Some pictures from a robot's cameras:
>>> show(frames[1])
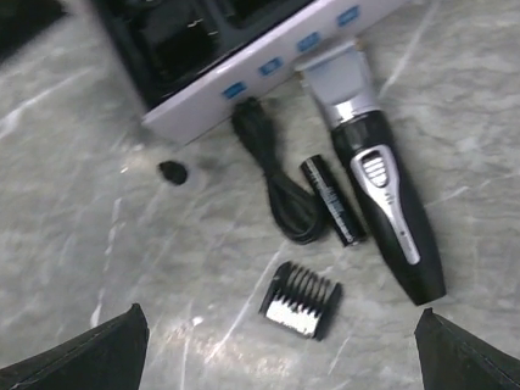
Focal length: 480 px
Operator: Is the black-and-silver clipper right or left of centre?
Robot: Right
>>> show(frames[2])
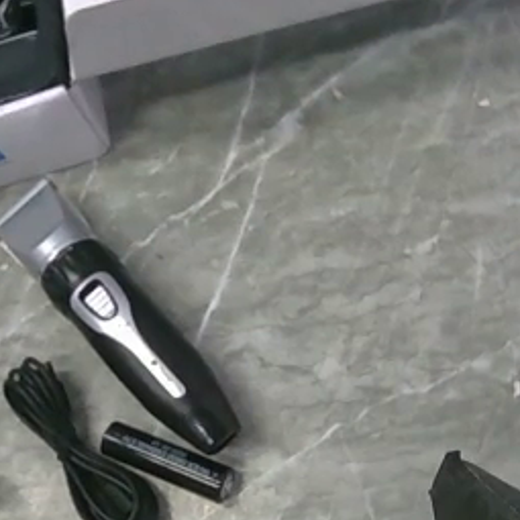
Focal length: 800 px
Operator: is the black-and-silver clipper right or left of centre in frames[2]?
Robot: Left
